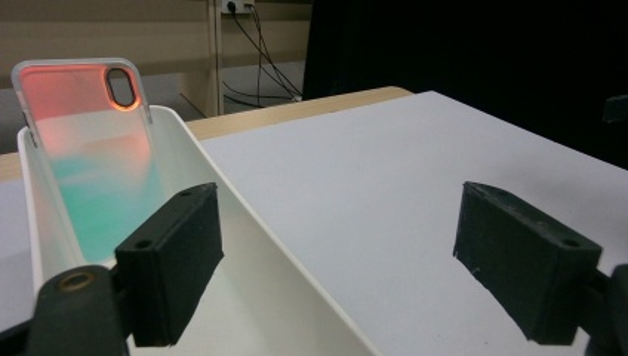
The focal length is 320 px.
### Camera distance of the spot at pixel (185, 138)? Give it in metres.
0.232

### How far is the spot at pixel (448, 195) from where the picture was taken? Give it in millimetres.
388

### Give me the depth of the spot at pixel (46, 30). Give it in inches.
44.3

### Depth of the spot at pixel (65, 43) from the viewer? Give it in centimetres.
117.7

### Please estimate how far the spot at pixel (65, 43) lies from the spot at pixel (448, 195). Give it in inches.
56.3

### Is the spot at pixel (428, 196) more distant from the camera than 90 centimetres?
nope

